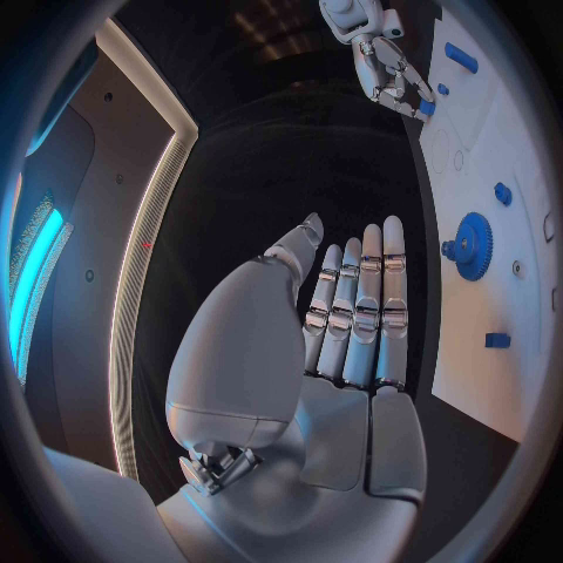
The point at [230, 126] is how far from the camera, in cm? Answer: 86.2 cm
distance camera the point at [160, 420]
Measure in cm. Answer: 56.6 cm
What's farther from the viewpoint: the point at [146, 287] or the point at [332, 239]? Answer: the point at [146, 287]
